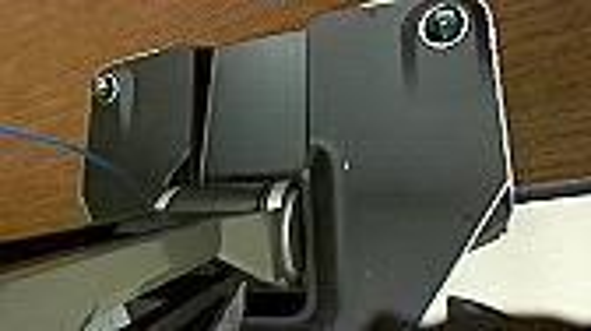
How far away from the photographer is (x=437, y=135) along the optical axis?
1.278 feet

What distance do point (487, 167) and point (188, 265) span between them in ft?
1.11

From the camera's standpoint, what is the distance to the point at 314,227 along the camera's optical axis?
0.41 meters

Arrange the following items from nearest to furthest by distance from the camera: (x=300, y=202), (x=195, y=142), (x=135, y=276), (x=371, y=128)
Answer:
(x=135, y=276) → (x=300, y=202) → (x=371, y=128) → (x=195, y=142)

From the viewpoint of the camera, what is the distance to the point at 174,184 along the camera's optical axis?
1.639ft

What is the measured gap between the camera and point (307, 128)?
1.457ft

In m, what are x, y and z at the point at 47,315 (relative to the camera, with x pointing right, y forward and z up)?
(-0.114, 0.147, -0.069)

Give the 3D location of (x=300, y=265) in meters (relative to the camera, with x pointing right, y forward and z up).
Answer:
(0.007, 0.363, -0.115)

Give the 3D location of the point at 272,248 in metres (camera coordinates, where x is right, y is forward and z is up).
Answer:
(-0.023, 0.333, -0.087)

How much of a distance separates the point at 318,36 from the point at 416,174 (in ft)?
0.77

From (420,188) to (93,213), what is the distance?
21.04 inches

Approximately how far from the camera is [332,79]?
1.434ft

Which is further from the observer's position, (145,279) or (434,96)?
(434,96)

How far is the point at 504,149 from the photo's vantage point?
1.195ft

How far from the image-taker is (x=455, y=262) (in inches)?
14.23

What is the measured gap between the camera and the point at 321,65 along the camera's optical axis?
442 millimetres

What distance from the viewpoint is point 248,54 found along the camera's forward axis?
0.52 m

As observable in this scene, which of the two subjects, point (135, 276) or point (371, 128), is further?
point (371, 128)

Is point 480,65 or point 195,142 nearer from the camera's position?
point 480,65

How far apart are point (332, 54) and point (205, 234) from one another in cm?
30.6

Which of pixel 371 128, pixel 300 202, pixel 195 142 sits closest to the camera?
pixel 300 202

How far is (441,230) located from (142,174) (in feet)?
1.49

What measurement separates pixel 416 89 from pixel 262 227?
0.26 m
